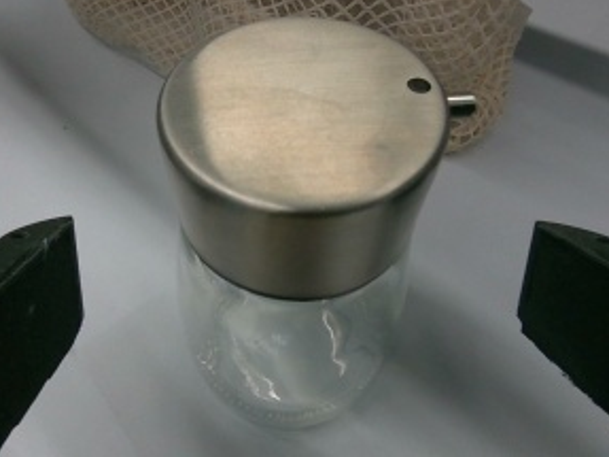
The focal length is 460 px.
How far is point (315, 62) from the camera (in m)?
0.08
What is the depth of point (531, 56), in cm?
25.5
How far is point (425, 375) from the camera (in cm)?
15.1
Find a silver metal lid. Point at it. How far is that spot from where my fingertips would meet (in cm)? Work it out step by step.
Where the fingertips would meet: at (292, 237), depth ≈ 11.2 cm
Silver metal lid: at (302, 117), depth ≈ 7.6 cm
Ahead = object depth - fingertip depth = 7.6 - 11.2 = -3.6 cm
Right of the fingertips ≈ -0.1 cm
Down from the fingertips ≈ -2.2 cm
Total distance = sqrt(ahead^2 + right^2 + down^2) = sqrt((-3.6)^2 + (-0.1)^2 + (-2.2)^2) = 4.2 cm
